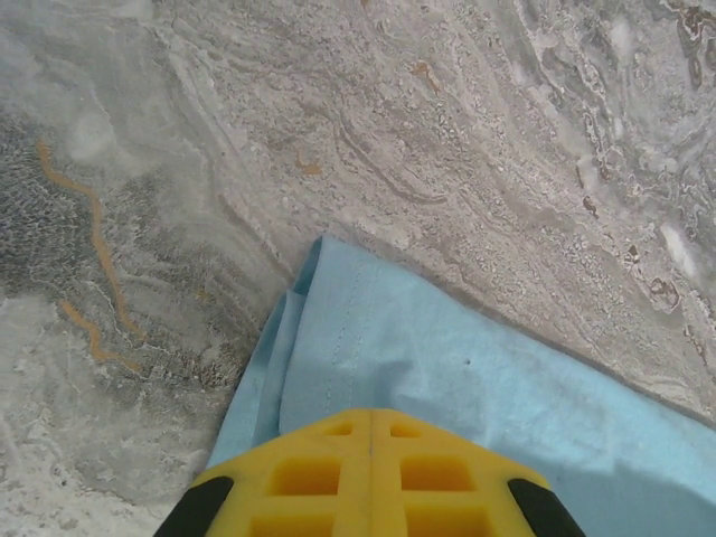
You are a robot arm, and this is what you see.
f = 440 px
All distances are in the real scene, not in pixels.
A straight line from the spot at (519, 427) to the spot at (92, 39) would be 8 inches long.
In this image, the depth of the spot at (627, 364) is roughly 8 inches.
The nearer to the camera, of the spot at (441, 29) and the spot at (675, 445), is the spot at (441, 29).
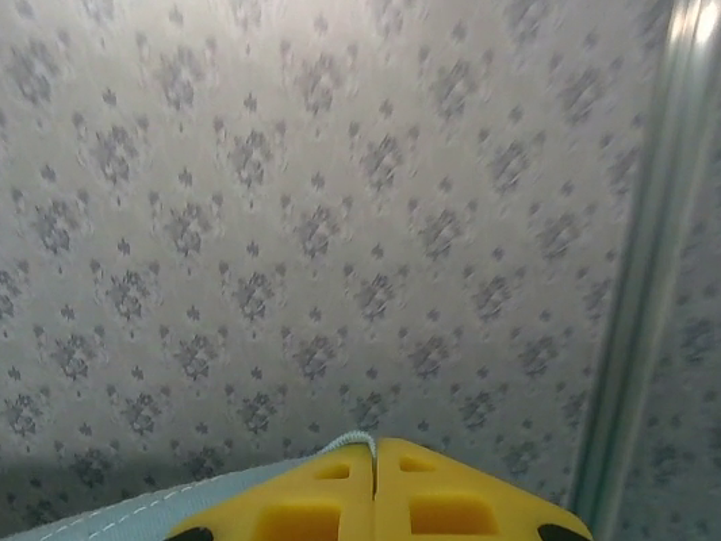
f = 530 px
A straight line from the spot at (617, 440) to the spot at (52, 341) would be 23 inches long.
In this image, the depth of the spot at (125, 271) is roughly 19 inches.
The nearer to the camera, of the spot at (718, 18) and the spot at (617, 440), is the spot at (718, 18).
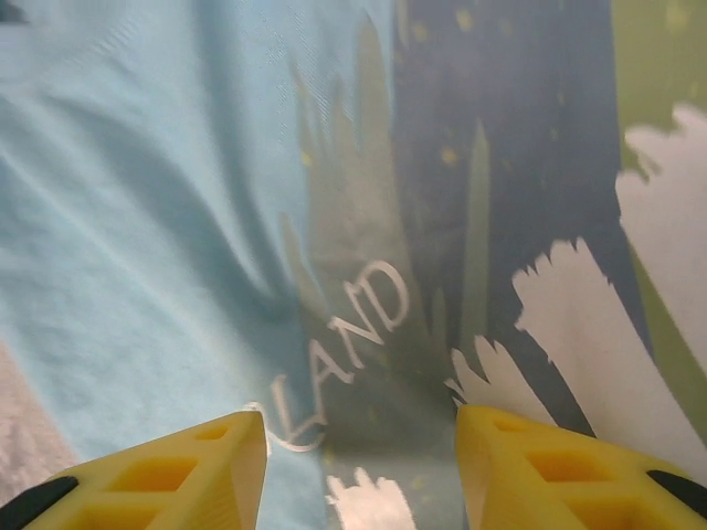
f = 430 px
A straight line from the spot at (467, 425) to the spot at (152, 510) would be 2 inches long.
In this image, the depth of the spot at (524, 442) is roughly 3 inches.
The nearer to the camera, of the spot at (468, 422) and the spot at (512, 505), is the spot at (512, 505).
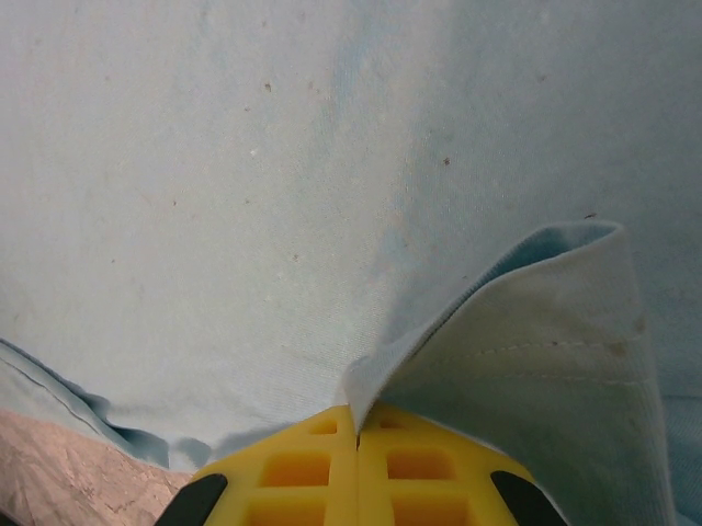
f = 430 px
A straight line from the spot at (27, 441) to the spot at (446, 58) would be 17 inches long.
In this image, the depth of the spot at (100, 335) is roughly 10 inches.
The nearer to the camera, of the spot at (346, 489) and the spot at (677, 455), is the spot at (346, 489).
